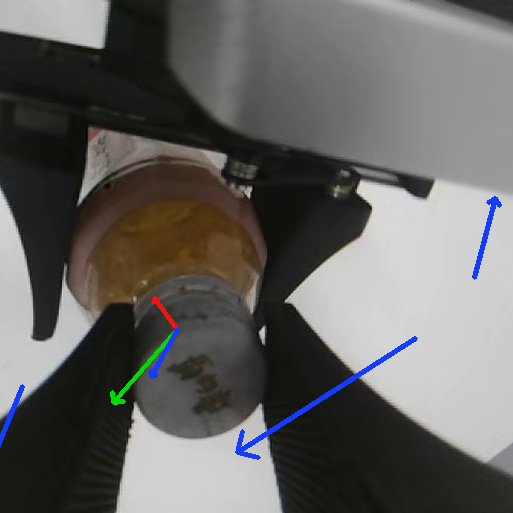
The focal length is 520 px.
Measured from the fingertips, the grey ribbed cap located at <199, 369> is 0.9 in away.
